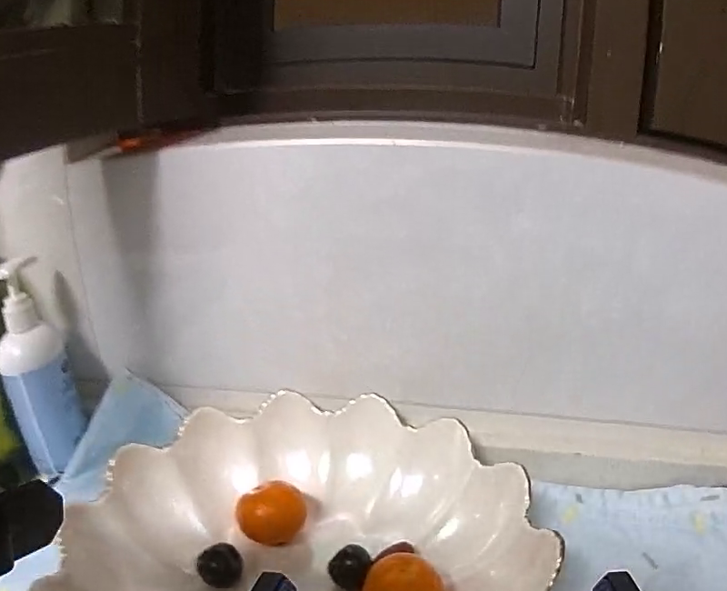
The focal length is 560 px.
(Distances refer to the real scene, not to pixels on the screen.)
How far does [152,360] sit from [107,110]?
20.4 centimetres

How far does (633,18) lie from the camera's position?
327mm

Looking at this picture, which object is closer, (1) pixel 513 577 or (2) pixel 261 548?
(1) pixel 513 577

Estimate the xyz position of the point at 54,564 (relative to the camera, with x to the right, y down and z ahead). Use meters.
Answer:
(-0.227, 0.171, 0.321)

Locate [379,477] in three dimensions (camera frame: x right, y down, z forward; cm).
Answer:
(1.0, 12.1, 35.9)

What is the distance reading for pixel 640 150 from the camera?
1.114 feet

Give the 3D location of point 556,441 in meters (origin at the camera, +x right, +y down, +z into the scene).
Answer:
(0.137, 0.101, 0.370)

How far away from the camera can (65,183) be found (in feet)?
1.270

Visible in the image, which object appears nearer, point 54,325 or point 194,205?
point 194,205

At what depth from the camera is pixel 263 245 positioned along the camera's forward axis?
0.374 m

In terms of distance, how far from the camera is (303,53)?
46.8 cm

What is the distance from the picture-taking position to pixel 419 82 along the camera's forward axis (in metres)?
0.452

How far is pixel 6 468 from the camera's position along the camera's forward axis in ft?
1.286

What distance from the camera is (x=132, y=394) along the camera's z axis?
41.8cm

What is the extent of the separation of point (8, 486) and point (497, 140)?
462mm

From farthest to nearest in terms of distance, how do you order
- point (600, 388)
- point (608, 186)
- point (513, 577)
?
1. point (600, 388)
2. point (608, 186)
3. point (513, 577)

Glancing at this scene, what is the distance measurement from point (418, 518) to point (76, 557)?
0.215 metres

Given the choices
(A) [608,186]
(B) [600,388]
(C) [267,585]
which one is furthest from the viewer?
(B) [600,388]

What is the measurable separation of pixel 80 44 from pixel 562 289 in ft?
1.105

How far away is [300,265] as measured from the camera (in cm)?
37.5

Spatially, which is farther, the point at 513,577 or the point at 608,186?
the point at 608,186

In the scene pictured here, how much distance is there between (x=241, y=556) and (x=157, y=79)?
0.319 meters

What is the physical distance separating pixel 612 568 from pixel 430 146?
284mm
